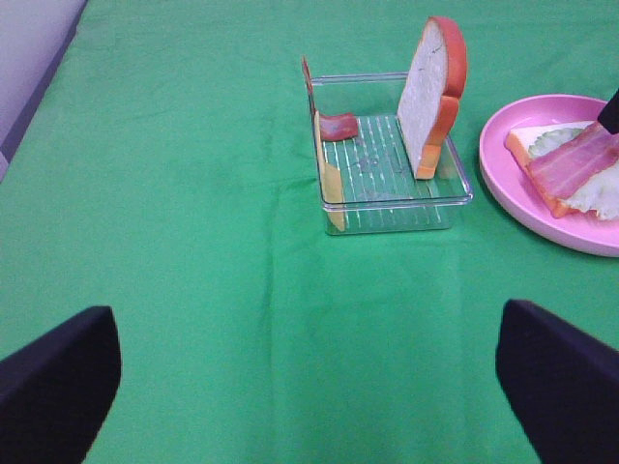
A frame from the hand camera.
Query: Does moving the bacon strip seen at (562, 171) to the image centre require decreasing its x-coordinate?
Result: Yes.
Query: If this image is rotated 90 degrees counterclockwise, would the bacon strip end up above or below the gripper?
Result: Above.
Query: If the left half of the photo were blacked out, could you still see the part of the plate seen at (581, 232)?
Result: Yes.
